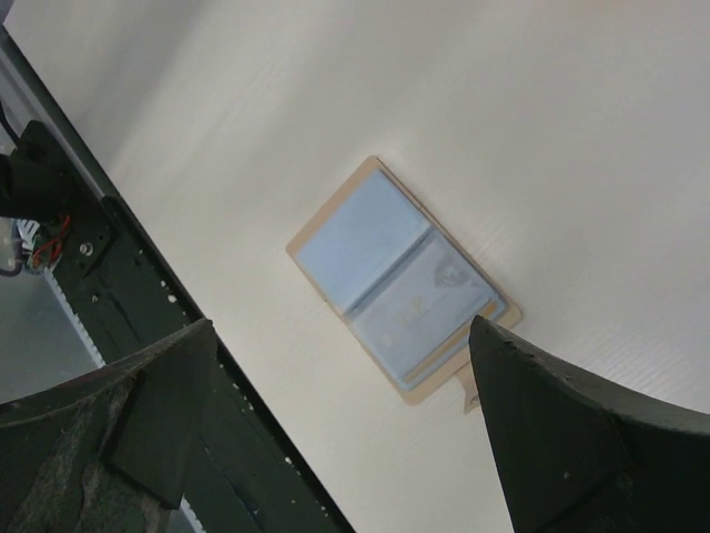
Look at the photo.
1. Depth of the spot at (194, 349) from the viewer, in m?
approximately 0.125 m
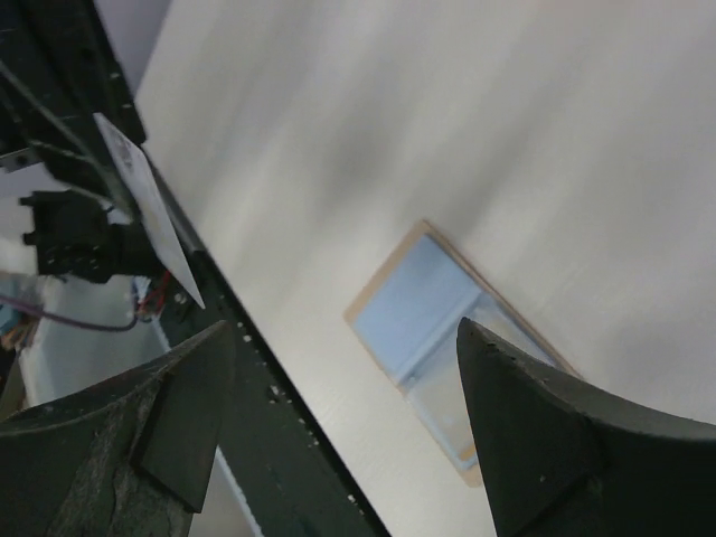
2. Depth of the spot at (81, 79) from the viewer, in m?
approximately 0.211 m
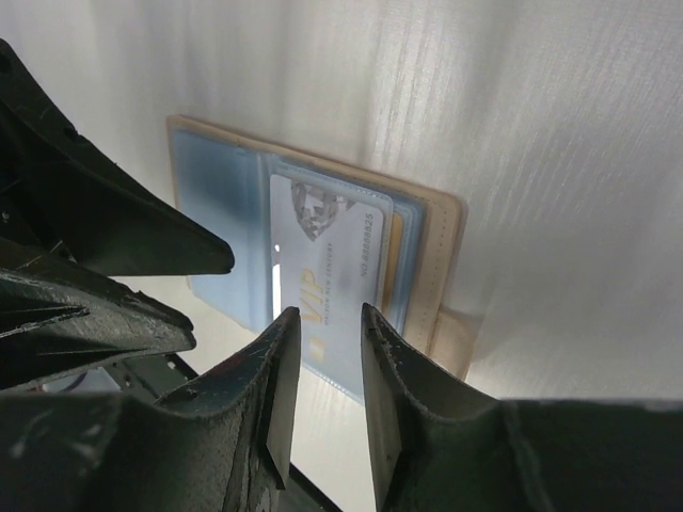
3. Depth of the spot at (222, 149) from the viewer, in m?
approximately 0.193 m
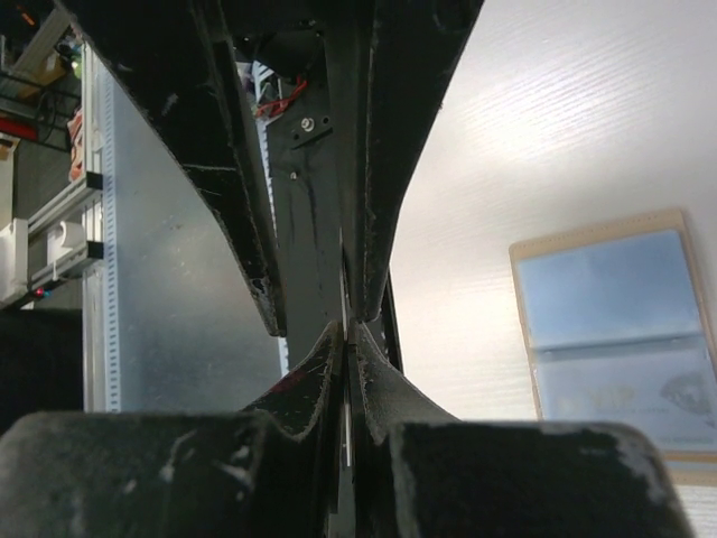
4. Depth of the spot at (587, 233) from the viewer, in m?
approximately 0.290 m
